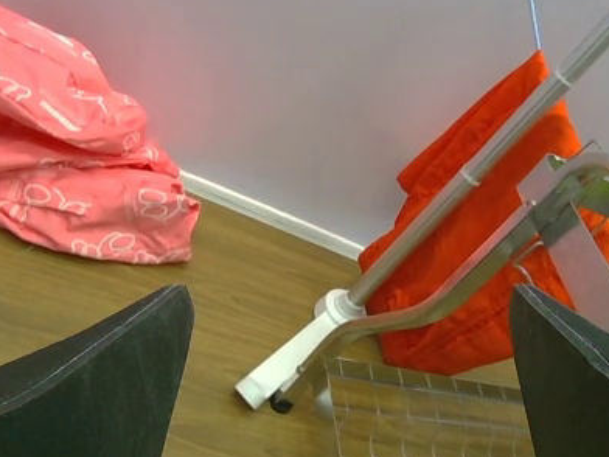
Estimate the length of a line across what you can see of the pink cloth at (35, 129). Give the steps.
Actual span ≈ 19.2 cm
Endpoints: (16, 234), (53, 34)
Span in pixels = √((53 − 16)² + (234 − 34)²) = 203 px
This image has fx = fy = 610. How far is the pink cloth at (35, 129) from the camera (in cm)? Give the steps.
Depth = focal length × actual span / span in pixels = 610 × 19.2 / 203 = 57.7 cm
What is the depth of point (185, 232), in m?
0.634
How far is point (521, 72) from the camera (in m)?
0.600
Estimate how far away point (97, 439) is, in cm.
10.0
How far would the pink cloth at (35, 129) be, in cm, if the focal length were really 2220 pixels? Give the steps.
Depth = focal length × actual span / span in pixels = 2220 × 19.2 / 203 = 210.0 cm
